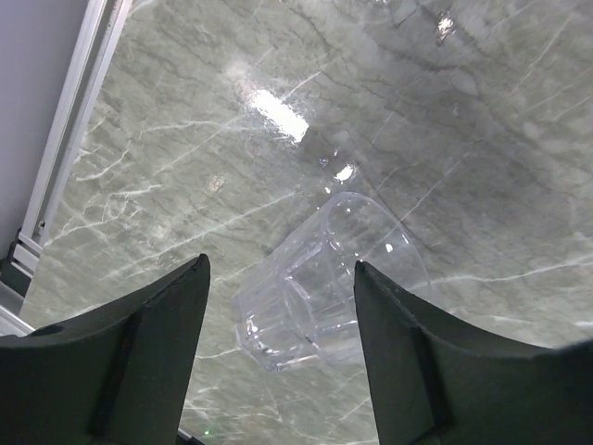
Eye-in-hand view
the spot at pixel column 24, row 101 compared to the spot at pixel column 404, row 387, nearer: the spot at pixel column 404, row 387
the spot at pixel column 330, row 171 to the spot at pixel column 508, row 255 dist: 11.2 cm
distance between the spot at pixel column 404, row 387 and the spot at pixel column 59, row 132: 29.0 cm
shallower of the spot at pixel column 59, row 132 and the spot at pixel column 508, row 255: the spot at pixel column 508, row 255
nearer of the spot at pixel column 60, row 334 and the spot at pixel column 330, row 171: the spot at pixel column 60, row 334
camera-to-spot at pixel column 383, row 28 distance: 16.7 cm
